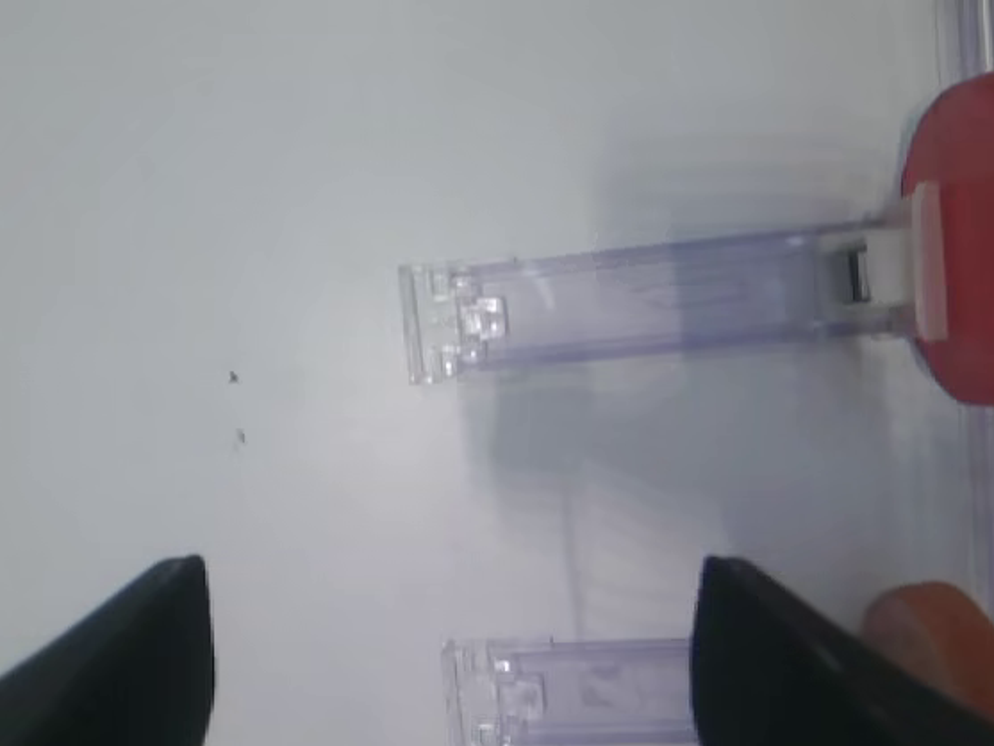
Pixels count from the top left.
### What's the offset between my fingertips and the tomato slice at (969, 232), per axis of my own frame?
To get to the tomato slice at (969, 232): 0.124 m to the right, 0.028 m up and 0.104 m forward.

